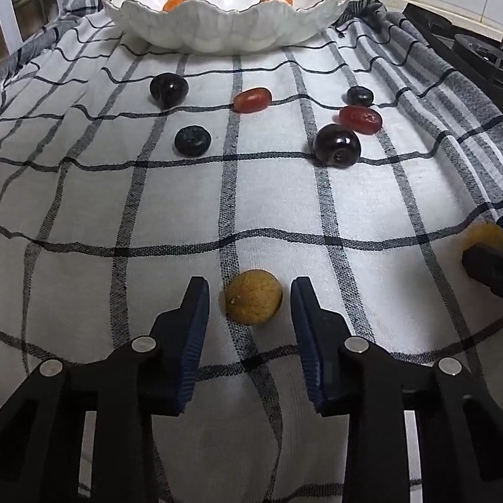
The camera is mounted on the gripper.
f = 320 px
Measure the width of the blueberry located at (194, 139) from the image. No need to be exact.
0.02 metres
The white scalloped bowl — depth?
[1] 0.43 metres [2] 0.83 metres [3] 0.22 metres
3
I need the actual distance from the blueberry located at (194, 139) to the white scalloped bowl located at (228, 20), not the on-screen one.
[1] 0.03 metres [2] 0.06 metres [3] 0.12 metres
3
